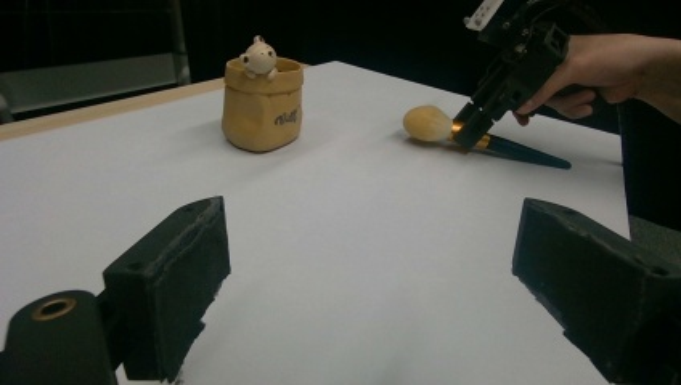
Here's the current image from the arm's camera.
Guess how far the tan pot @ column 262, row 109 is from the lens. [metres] Approx. 0.328 metres
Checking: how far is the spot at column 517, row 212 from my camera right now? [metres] Approx. 0.313 metres
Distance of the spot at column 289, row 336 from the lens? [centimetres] Approx. 18.7 centimetres
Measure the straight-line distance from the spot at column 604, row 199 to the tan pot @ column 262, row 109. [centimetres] Approx. 35.2 centimetres
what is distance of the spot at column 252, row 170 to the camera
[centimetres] Approx. 32.3 centimetres
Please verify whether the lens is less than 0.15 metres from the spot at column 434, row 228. No
